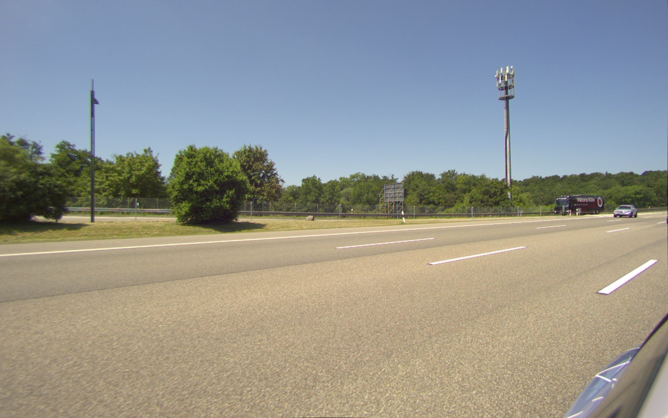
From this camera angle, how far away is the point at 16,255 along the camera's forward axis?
30.5ft

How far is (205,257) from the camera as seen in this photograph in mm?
9205

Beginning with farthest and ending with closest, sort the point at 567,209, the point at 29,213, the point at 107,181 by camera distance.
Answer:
1. the point at 567,209
2. the point at 107,181
3. the point at 29,213

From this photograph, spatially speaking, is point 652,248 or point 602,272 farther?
point 652,248

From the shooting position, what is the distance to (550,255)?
1039 centimetres

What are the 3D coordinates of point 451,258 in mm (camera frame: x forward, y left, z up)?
(9482, -3340, -1416)

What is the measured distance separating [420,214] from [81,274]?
153 ft

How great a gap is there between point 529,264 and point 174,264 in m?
8.74

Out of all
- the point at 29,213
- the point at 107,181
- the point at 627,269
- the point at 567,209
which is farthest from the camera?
the point at 567,209

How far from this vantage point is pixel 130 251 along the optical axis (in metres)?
10.1

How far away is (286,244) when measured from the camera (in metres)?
12.3

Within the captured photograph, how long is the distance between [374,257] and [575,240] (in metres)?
10.4

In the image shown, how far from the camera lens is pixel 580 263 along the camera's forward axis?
8.84m

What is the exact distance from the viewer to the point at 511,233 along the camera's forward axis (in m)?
18.2

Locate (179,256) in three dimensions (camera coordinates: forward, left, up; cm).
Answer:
(941, 408, -136)

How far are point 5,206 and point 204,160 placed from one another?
10117mm

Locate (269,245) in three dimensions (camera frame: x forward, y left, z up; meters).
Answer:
(11.93, 2.09, -1.36)

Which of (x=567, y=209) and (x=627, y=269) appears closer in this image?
(x=627, y=269)

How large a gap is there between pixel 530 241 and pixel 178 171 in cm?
2178

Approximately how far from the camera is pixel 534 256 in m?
9.97

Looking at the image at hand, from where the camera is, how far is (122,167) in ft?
132

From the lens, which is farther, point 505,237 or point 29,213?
point 29,213

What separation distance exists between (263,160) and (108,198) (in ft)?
59.0
